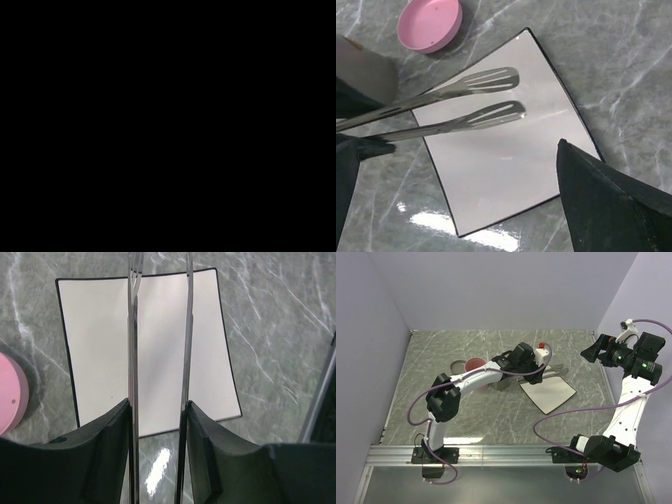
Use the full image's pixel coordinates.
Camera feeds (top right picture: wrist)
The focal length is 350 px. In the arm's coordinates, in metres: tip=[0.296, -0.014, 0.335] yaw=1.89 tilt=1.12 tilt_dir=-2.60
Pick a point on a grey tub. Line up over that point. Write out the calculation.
Grey tub: at (351, 63)
Going straight down, the gripper lands at: (576, 165)
Offset right in the picture ≈ -0.279 m
Offset up in the picture ≈ 0.143 m
Picture right, in the arm's axes = (cos(yaw), sin(yaw)) = (cos(1.89), sin(1.89)) = (-0.314, 0.949)
Picture up, in the arm's axes = (-sin(yaw), cos(yaw)) = (-0.949, -0.314)
Move = offset right × picture right + offset up × picture up = -0.279 × (-0.314, 0.949) + 0.143 × (-0.949, -0.314) = (-0.048, -0.310) m
Goal = tip + move = (0.296, -0.014) + (-0.048, -0.310) = (0.248, -0.324) m
Distance to move = √((-0.048)² + (-0.310)²) = 0.314 m
Lined up before the move (within 0.02 m)? 0.314 ≥ 0.02, so no
